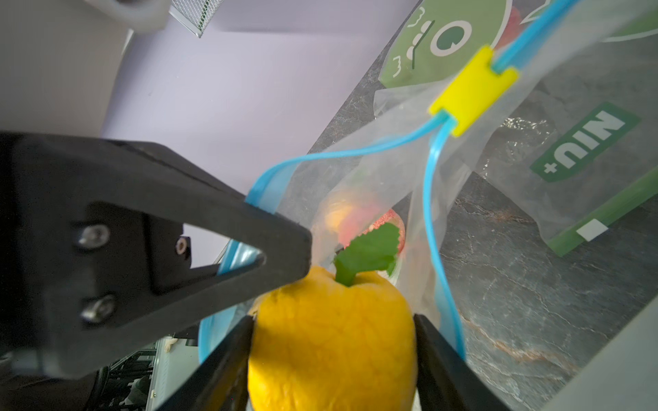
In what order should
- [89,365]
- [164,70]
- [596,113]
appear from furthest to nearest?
[164,70]
[596,113]
[89,365]

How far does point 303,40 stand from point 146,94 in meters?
0.334

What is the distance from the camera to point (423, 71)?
0.292m

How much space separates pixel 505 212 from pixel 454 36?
0.195 metres

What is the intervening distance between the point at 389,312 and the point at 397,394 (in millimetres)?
22

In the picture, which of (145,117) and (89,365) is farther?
(145,117)

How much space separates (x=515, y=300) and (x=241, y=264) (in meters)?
0.239

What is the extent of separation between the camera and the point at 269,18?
464mm

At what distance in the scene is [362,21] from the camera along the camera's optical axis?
1.713 feet

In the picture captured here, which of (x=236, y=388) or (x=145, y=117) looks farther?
(x=145, y=117)

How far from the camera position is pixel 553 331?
0.181 metres

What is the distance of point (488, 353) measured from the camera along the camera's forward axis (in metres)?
0.203

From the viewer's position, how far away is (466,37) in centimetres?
25.9

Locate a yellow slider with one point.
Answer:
(473,91)

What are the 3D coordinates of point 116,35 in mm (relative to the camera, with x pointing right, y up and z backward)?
(-70, 50, -75)

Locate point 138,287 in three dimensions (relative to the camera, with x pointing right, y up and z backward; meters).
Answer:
(-0.062, -0.026, -0.074)

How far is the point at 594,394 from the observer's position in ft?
0.322

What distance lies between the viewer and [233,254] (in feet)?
0.267
